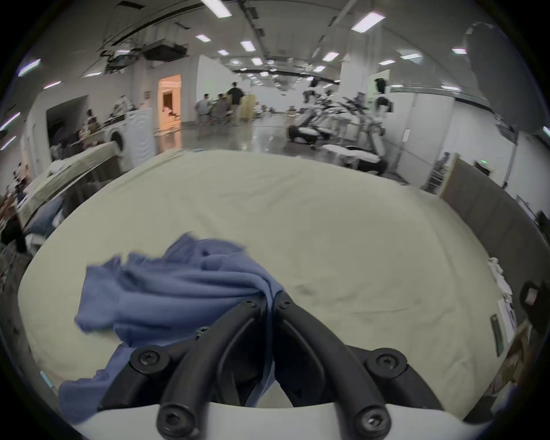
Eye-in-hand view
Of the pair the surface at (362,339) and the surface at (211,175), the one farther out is the surface at (211,175).
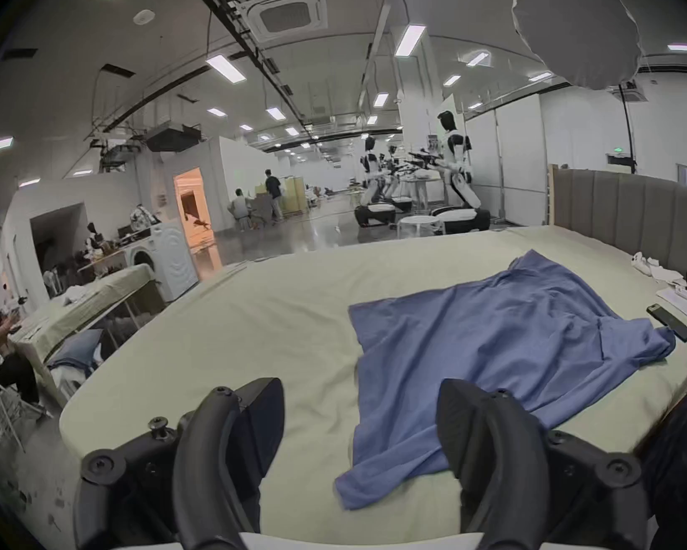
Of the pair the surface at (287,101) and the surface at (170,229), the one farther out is the surface at (287,101).
